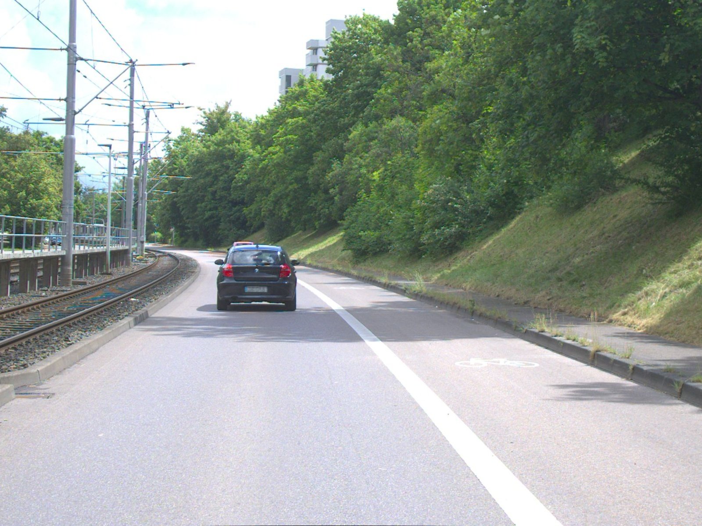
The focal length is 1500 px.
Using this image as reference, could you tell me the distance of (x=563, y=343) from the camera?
21.4 meters

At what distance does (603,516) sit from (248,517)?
1991 millimetres

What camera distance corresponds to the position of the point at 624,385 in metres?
16.2

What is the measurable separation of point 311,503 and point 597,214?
32686mm

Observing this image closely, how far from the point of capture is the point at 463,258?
52651mm

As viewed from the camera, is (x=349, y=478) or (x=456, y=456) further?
(x=456, y=456)

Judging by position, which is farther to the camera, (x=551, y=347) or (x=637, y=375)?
(x=551, y=347)

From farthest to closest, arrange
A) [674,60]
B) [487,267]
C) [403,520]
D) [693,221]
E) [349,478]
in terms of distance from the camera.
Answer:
[487,267]
[693,221]
[674,60]
[349,478]
[403,520]

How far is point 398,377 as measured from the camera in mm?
16902

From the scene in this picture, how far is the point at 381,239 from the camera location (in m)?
72.4

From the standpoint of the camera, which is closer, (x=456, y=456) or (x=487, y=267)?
(x=456, y=456)

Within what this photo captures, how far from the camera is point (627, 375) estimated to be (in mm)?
17259

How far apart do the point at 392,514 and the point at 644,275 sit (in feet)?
67.6

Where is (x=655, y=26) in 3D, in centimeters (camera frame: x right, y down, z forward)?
(597, -460, 2959)

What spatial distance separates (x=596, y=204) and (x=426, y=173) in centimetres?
2265

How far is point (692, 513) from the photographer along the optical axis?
336 inches

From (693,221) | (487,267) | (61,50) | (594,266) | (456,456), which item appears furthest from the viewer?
(61,50)

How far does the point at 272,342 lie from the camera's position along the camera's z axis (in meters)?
22.2

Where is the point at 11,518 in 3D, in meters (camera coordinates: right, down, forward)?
(-1.87, 1.40, 8.26)

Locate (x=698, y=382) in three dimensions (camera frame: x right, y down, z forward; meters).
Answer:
(3.43, 1.17, 14.90)

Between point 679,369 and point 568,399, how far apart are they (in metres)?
1.66

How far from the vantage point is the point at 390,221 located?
71488mm

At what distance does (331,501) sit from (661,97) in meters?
24.2
